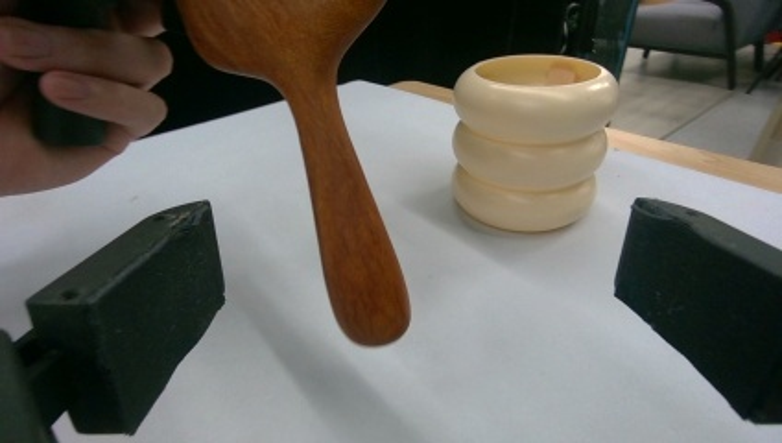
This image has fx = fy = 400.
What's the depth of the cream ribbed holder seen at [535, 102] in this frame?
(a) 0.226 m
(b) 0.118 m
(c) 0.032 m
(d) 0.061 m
(a)
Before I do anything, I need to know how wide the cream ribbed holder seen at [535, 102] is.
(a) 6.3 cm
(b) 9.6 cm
(b)
